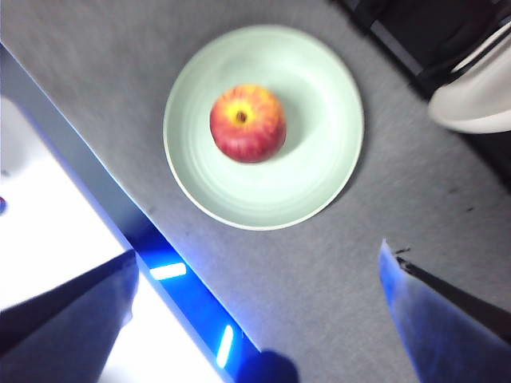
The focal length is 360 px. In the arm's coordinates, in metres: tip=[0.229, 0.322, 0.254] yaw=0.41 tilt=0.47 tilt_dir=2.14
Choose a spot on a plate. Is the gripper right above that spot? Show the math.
Plate: pixel (272, 195)
Going straight down, the gripper lands at: (277, 236)
Error right in the picture ≈ -0.005 m
Error up in the picture ≈ 0.043 m
Picture right, in the arm's axes = (cos(yaw), sin(yaw)) = (cos(0.41), sin(0.41)) = (0.917, 0.399)
Picture up, in the arm's axes = (-sin(yaw), cos(yaw)) = (-0.399, 0.917)
Move = error right × picture right + error up × picture up = -0.005 × (0.917, 0.399) + 0.043 × (-0.399, 0.917) = (-0.022, 0.037) m
Goal = tip + move = (0.229, 0.322) + (-0.022, 0.037) = (0.207, 0.359) m
Distance to move = √((-0.022)² + 0.037²) = 0.043 m
Lined up (within 0.02 m)? 0.043 ≥ 0.02, so no
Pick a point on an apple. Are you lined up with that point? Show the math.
Apple: pixel (247, 119)
Going straight down, the gripper lands at: (277, 236)
Error right in the picture ≈ -0.026 m
Error up in the picture ≈ 0.104 m
Picture right, in the arm's axes = (cos(yaw), sin(yaw)) = (cos(0.41), sin(0.41)) = (0.917, 0.399)
Picture up, in the arm's axes = (-sin(yaw), cos(yaw)) = (-0.399, 0.917)
Move = error right × picture right + error up × picture up = -0.026 × (0.917, 0.399) + 0.104 × (-0.399, 0.917) = (-0.065, 0.085) m
Goal = tip + move = (0.229, 0.322) + (-0.065, 0.085) = (0.164, 0.407) m
Distance to move = √((-0.065)² + 0.085²) = 0.107 m
Lined up (within 0.02 m)? 0.107 ≥ 0.02, so no
